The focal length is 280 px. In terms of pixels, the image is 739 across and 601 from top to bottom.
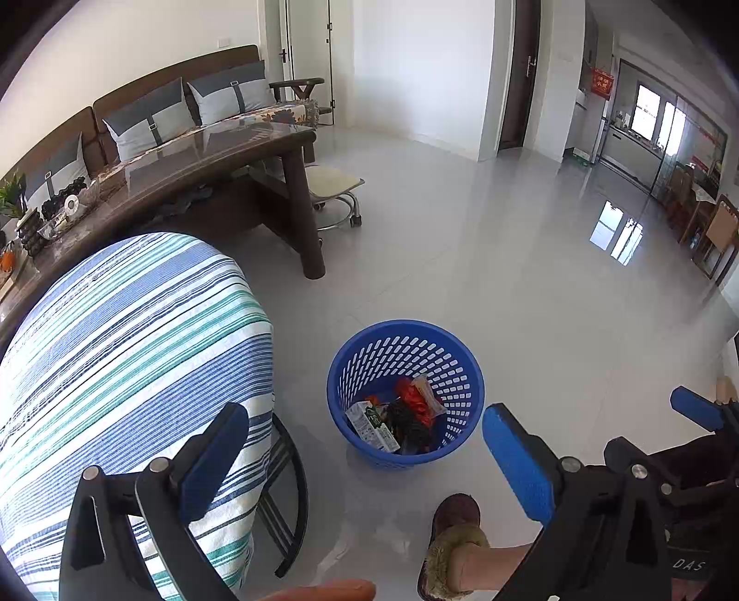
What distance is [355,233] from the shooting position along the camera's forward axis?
1109 mm

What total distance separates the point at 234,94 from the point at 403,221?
4.906 ft

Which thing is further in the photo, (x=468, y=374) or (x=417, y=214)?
(x=417, y=214)

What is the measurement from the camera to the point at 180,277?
0.949ft

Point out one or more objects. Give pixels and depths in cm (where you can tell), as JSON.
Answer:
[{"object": "stool", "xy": [333, 185], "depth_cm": 94.4}, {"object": "dark wooden table", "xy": [208, 157], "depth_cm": 51.4}, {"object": "blue perforated trash basket", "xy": [462, 365], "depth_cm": 48.4}, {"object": "sofa", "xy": [145, 79]}]

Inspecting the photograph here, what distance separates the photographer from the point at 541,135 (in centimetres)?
211.6

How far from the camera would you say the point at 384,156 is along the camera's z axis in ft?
5.700

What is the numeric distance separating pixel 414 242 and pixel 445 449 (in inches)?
33.94

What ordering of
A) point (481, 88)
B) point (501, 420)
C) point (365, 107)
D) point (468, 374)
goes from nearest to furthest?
point (501, 420), point (468, 374), point (481, 88), point (365, 107)

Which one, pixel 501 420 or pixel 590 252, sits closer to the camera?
pixel 501 420

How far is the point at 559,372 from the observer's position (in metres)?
0.710

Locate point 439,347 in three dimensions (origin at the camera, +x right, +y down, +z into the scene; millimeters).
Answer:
(141, 53, 518)

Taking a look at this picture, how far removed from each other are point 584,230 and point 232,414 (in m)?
1.889

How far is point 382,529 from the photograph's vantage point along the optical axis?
0.484 m

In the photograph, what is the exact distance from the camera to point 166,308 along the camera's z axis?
258 mm

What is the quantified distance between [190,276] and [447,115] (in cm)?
224.8

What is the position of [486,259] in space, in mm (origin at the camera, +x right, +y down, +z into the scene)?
(477, -234, 1022)

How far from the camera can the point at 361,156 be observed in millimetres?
1737
